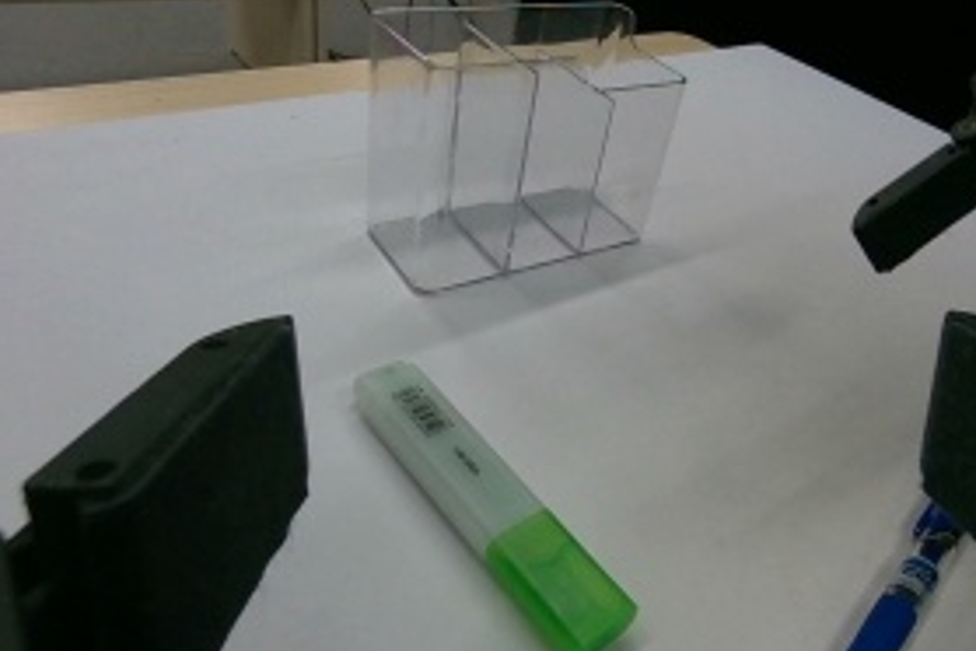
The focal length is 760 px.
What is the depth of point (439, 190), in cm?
29.4
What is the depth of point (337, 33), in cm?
175.6
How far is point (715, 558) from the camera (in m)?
0.241
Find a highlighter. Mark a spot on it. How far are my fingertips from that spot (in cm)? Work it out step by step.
Where the fingertips would meet: pixel (620, 347), depth ≈ 11.4 cm
Highlighter: pixel (494, 509), depth ≈ 22.4 cm
Forward = object depth − fingertip depth = 22.4 − 11.4 = 11.0 cm
Right of the fingertips ≈ -2.8 cm
Down from the fingertips ≈ 5.5 cm
Distance = √(forward² + right² + down²) = √(11.0² + (-2.8)² + 5.5²) = 12.6 cm
